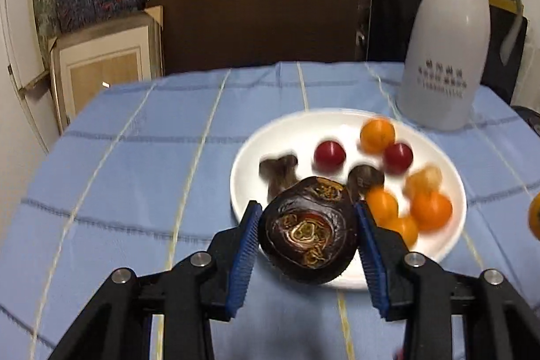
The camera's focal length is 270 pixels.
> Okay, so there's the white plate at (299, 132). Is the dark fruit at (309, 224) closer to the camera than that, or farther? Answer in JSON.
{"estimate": "closer"}
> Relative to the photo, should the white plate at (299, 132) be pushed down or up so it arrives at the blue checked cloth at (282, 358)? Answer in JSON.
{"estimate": "down"}
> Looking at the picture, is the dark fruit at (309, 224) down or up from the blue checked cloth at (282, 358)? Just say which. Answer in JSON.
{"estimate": "up"}
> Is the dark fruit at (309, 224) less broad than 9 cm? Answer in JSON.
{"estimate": true}
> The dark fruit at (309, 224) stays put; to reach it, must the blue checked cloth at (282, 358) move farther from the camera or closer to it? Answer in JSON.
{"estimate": "closer"}
